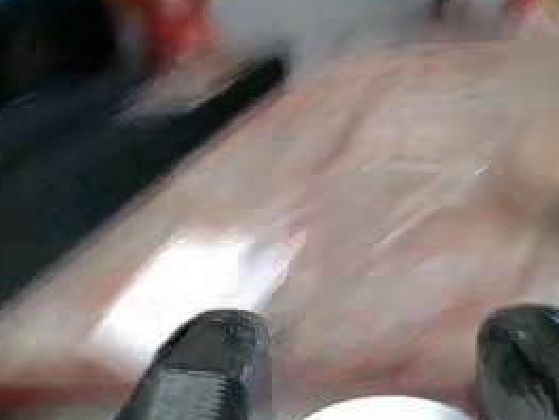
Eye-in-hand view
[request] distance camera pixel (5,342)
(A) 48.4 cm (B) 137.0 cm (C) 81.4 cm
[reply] A
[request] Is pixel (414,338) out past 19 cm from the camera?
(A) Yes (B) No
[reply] A
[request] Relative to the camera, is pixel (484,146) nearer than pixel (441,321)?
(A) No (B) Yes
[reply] A
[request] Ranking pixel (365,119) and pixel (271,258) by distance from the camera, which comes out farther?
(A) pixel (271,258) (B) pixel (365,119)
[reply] B
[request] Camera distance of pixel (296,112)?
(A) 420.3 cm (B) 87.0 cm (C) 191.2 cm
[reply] B
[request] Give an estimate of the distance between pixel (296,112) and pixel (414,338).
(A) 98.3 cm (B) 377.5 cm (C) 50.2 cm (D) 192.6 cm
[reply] C
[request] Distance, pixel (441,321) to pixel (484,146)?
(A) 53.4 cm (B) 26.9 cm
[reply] B
